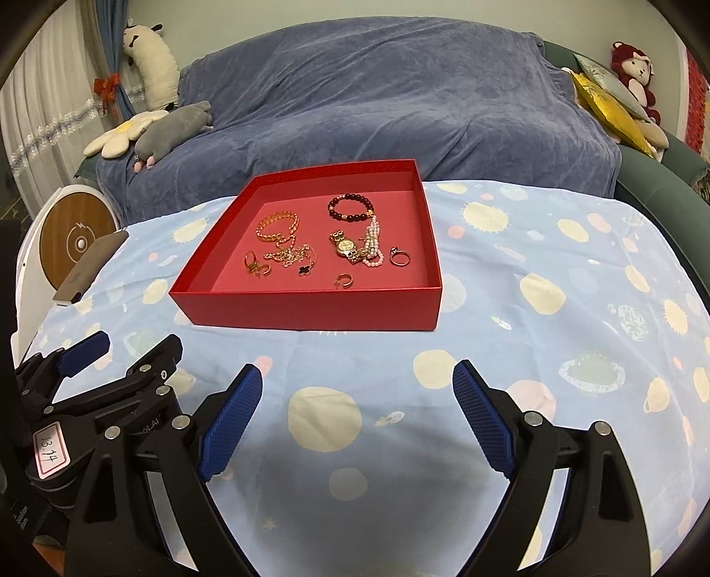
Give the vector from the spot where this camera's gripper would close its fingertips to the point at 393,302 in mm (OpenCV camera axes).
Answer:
(26, -26, 61)

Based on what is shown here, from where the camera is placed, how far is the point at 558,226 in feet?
0.955

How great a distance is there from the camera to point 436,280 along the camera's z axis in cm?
19.7

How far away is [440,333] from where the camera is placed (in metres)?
0.213

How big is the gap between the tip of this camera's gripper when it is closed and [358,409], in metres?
0.068

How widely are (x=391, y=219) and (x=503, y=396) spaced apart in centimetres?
27.0

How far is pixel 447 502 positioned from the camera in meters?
0.123

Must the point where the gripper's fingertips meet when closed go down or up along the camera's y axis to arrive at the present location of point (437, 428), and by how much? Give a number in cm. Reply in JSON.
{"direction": "down", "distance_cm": 5.7}

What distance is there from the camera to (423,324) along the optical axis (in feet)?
0.681

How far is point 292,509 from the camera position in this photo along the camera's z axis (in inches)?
5.08

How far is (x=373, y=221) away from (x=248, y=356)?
188mm

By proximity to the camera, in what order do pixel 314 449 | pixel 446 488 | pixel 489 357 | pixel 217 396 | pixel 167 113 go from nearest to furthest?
1. pixel 217 396
2. pixel 446 488
3. pixel 314 449
4. pixel 489 357
5. pixel 167 113

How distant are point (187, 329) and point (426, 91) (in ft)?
3.764

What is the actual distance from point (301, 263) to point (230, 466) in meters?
0.211

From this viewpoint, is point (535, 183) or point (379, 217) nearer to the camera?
point (379, 217)

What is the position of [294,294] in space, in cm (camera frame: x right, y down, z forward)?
(-4.3, 0.4, 19.2)

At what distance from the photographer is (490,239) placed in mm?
283

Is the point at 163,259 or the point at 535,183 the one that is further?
the point at 535,183

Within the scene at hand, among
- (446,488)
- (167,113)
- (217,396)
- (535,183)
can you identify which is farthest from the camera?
(167,113)

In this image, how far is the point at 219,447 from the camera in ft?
0.225

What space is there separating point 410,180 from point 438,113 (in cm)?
59.5

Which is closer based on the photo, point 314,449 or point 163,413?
point 163,413

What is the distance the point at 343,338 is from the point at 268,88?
1270mm

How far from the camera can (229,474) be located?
145mm

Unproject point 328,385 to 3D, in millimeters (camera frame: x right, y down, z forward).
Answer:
(-20, 72, 193)

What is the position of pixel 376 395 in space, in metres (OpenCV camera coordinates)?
(0.015, 0.076, 0.183)

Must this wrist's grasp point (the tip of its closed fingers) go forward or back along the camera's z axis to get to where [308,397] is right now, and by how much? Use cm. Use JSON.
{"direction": "forward", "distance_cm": 5.8}
